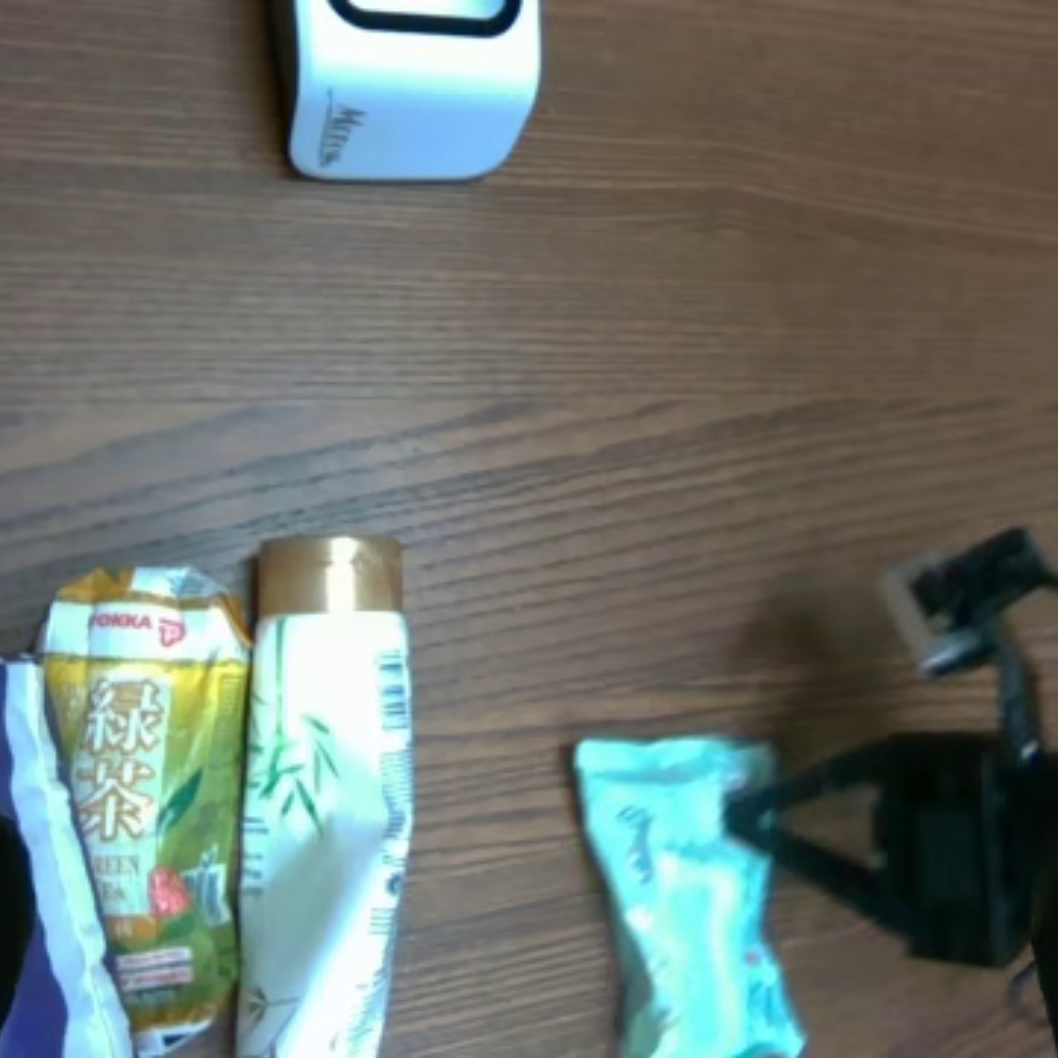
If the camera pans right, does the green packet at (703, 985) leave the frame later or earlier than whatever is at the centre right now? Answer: later
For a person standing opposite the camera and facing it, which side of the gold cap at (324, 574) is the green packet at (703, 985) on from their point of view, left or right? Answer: left
